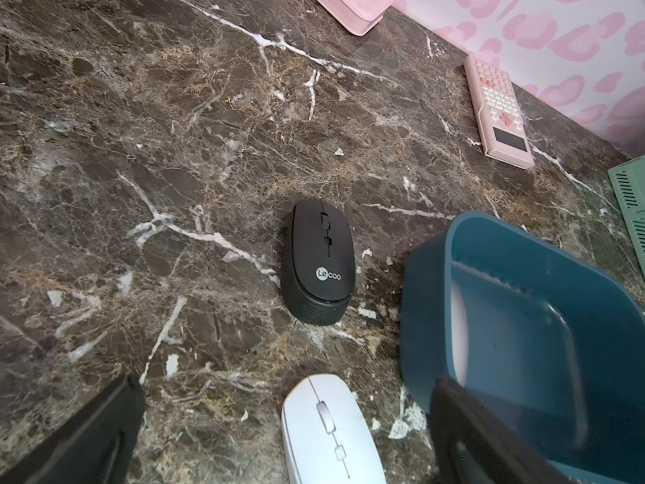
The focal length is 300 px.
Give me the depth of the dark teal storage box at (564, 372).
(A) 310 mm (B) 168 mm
A
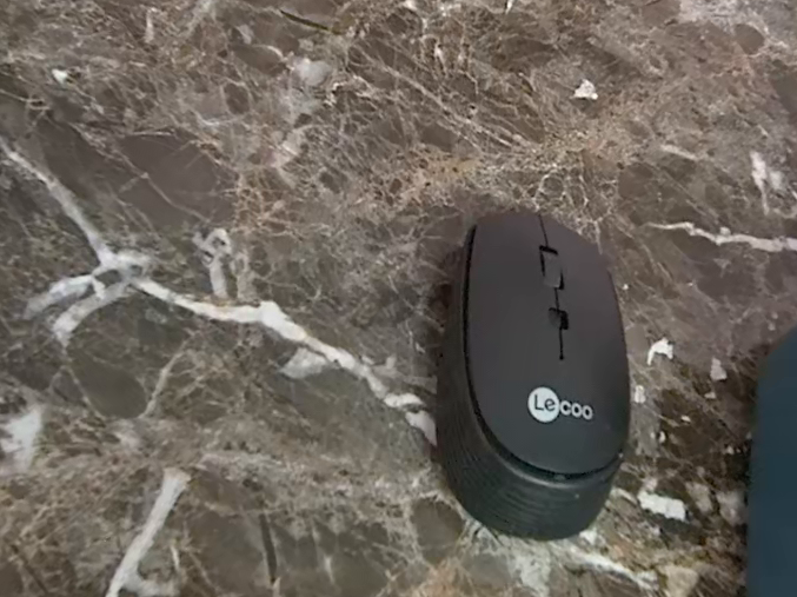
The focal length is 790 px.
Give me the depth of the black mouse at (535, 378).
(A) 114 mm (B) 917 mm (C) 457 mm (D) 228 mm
D
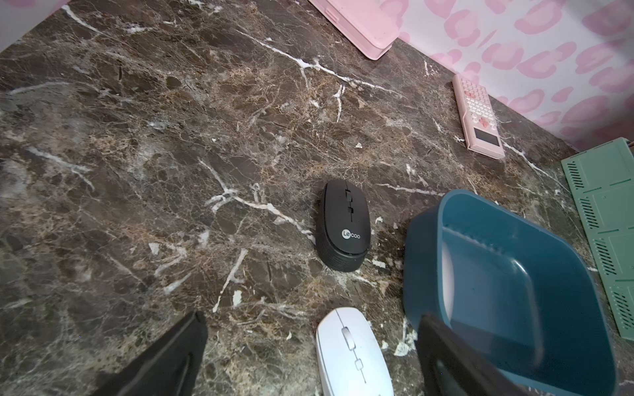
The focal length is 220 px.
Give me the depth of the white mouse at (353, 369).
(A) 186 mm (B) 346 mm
A
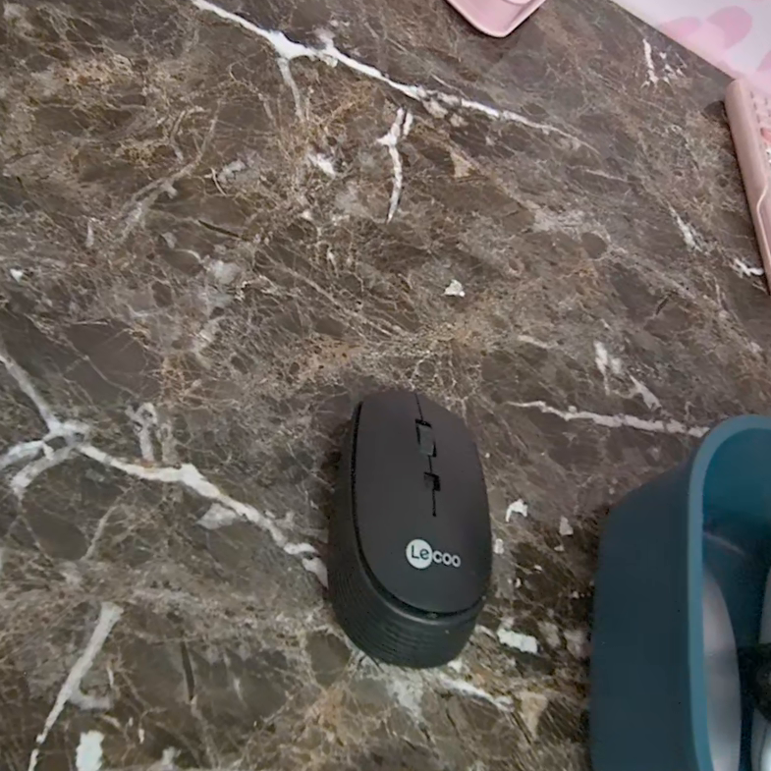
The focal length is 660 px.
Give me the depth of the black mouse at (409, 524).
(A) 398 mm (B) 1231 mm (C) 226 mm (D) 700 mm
C
